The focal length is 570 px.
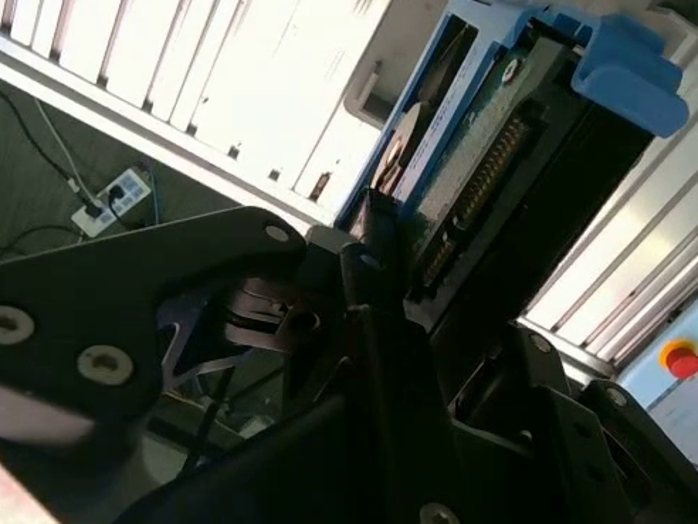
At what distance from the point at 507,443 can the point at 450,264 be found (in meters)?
0.043

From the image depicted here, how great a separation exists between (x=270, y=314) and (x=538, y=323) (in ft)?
1.650

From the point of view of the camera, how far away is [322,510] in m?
0.067

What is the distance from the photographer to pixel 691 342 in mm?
515

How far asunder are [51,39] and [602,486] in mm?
533

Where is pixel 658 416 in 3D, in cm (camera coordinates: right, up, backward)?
(32.8, -16.4, -56.5)

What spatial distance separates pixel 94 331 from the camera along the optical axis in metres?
0.075

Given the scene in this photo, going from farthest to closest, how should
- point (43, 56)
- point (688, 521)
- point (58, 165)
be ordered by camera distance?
point (58, 165) > point (43, 56) > point (688, 521)

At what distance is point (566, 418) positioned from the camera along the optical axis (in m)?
0.092

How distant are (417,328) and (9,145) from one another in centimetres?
163.3

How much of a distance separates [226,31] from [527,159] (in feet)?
1.351

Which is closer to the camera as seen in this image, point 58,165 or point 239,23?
point 239,23

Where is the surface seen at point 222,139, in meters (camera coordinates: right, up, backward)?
(-0.111, 0.107, -0.507)

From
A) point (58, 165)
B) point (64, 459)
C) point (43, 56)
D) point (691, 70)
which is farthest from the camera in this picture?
point (58, 165)

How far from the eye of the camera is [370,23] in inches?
17.62

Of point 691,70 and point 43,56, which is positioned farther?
point 43,56

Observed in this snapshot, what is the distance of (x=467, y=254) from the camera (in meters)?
0.119

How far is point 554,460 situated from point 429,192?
0.250 ft

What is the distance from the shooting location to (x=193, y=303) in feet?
0.314

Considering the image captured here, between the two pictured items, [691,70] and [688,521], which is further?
[691,70]

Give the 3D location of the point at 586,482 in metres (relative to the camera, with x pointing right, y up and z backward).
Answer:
(0.035, -0.032, -0.079)

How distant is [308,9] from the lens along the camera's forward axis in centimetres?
44.8

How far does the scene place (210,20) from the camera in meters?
0.461
